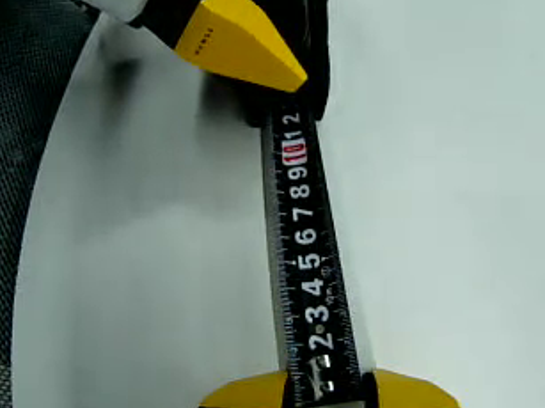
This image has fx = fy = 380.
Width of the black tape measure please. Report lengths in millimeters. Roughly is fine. 24
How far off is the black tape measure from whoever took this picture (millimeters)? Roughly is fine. 114
